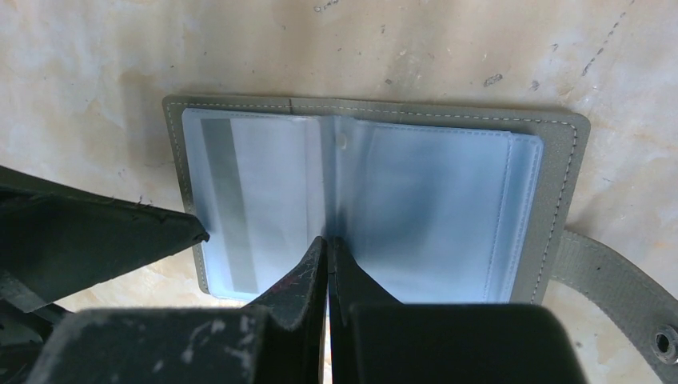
Prompt: does the grey closing strap @ x=592, y=268 fall within 58 mm of gripper tips
(Y/N)
Response: N

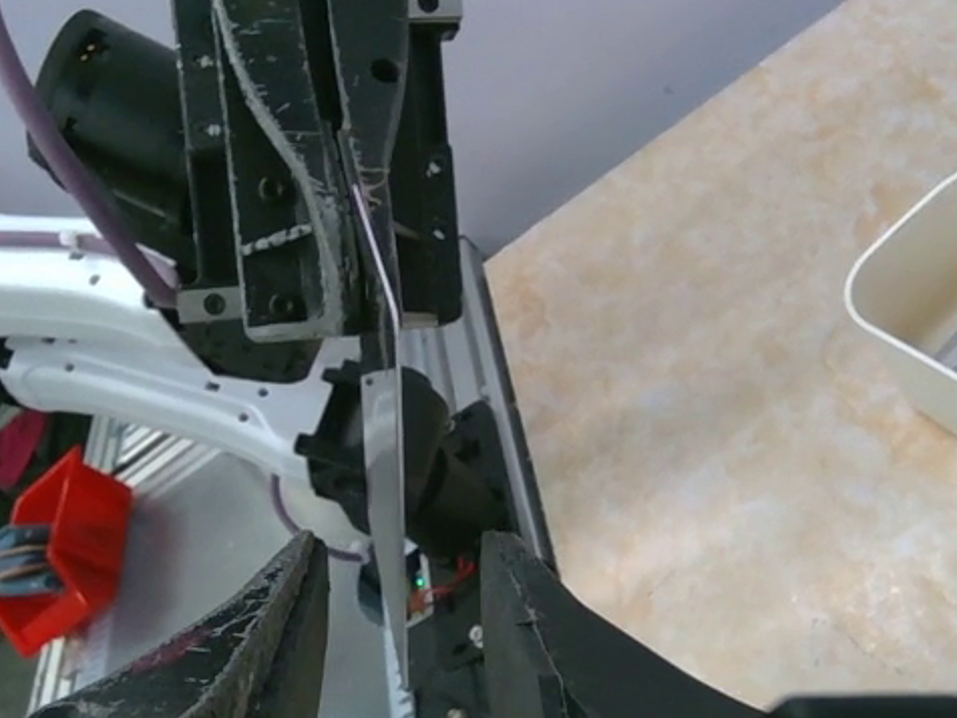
Prompt: does the white tray @ x=929, y=268 fall within 480 mm of gripper tips
(Y/N)
Response: Y

